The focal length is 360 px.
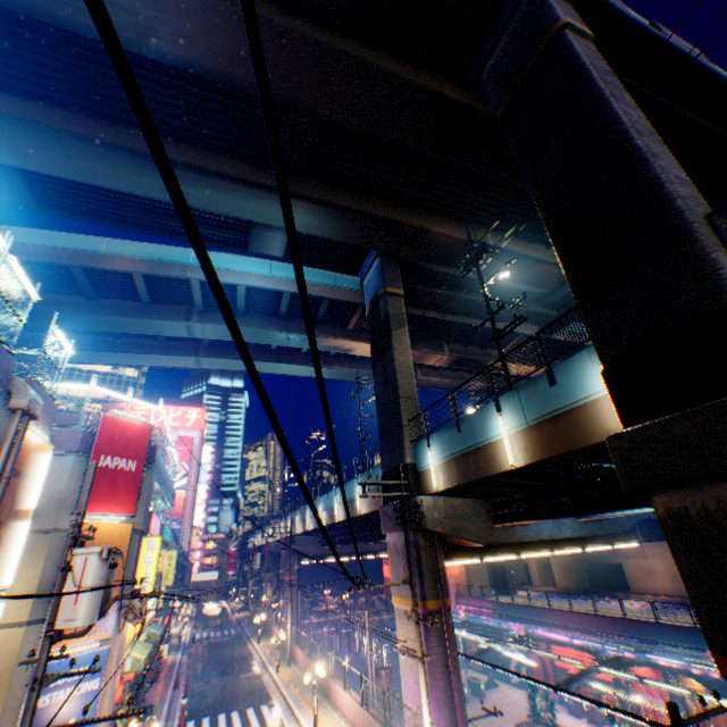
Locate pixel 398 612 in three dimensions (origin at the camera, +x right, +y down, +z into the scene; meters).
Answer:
(1.64, 11.81, 17.22)

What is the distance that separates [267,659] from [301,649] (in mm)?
4904

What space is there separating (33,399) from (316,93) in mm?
15215

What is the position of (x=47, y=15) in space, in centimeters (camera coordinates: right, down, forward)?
(-1085, -1194, 1247)

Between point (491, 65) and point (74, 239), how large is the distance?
26.2 metres

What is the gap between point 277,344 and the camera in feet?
101

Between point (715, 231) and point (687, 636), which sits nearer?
point (715, 231)

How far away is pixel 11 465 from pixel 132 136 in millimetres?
15159

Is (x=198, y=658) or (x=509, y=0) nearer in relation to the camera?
(x=509, y=0)

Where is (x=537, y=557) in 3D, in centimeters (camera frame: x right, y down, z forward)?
(2916, 3239, 6078)

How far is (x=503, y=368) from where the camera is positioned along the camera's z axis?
556 inches

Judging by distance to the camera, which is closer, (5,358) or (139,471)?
(5,358)

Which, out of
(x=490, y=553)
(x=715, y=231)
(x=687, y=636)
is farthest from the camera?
(x=687, y=636)

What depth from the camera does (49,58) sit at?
1480cm

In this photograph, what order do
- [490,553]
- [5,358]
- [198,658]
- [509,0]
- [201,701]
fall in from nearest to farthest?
[5,358] → [509,0] → [490,553] → [201,701] → [198,658]

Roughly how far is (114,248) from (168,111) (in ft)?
37.8

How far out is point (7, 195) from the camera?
782 inches

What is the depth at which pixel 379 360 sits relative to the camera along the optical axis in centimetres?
2244

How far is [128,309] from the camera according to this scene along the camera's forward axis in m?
26.3

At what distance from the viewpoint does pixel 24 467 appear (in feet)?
36.4

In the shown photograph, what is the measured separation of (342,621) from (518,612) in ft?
69.1

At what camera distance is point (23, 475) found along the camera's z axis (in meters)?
11.1

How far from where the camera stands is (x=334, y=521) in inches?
1170
